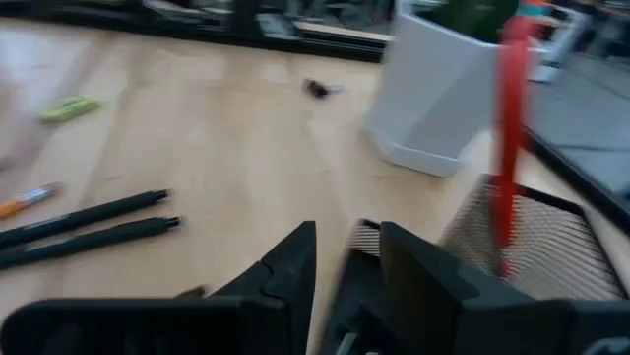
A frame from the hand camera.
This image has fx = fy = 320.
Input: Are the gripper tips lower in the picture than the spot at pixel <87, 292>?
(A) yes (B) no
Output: (B)
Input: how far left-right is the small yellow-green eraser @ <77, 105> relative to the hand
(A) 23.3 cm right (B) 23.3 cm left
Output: (B)
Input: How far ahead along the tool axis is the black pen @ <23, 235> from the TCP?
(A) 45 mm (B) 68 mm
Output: (B)
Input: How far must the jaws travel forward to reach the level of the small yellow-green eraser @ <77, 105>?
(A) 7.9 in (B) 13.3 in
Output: (A)
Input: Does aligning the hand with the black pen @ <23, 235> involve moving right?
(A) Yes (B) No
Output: (B)
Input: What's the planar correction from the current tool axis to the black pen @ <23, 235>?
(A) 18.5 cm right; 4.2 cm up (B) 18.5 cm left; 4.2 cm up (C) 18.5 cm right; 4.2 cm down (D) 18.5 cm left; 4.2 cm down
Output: (D)
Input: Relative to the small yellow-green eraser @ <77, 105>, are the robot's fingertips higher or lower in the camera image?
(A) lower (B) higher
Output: (A)
